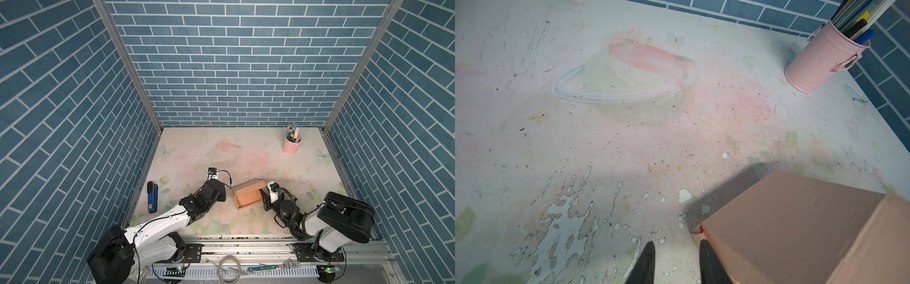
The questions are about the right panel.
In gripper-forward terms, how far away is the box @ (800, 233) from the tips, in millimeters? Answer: Around 32 millimeters to go.
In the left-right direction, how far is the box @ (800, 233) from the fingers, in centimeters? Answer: It's 10.8 centimeters right.
